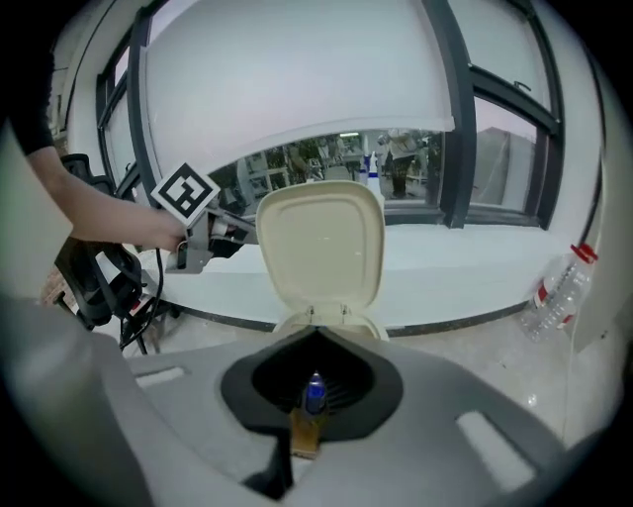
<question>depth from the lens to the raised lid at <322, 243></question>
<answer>Approx. 22.5 centimetres</answer>
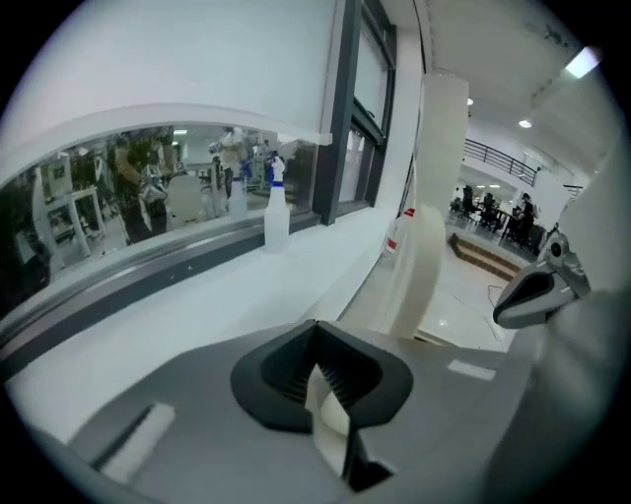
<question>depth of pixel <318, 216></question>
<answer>Approx. 75.6 centimetres</answer>
